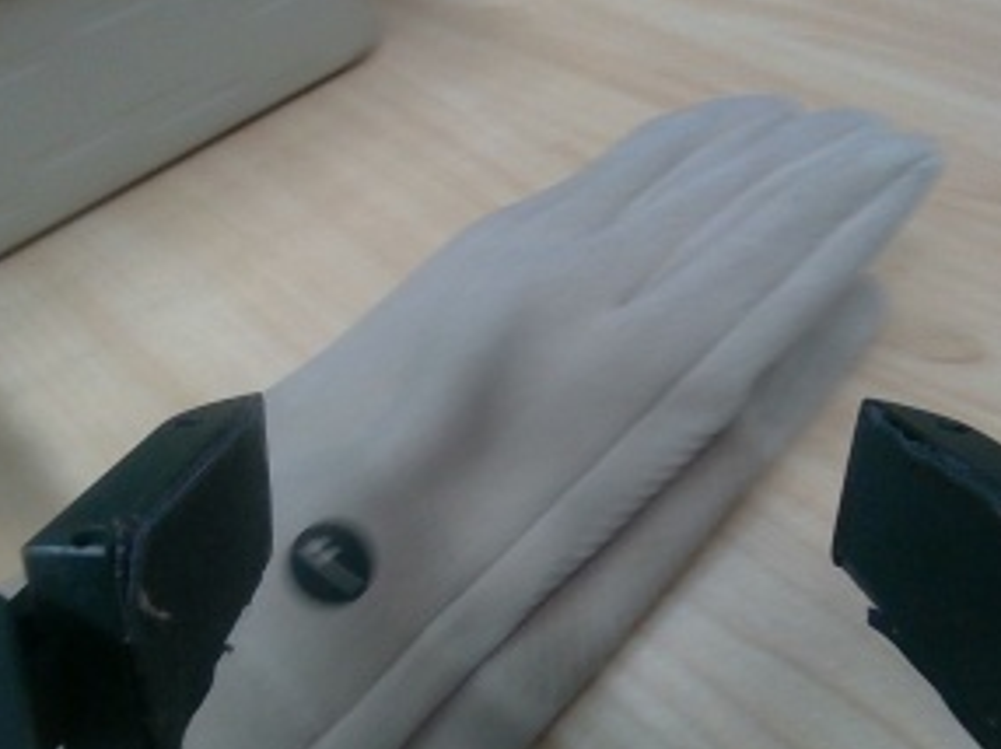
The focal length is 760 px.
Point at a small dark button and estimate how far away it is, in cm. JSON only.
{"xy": [330, 561], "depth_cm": 12.8}
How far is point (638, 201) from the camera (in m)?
0.173
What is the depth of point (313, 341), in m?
0.208
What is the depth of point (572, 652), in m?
0.147
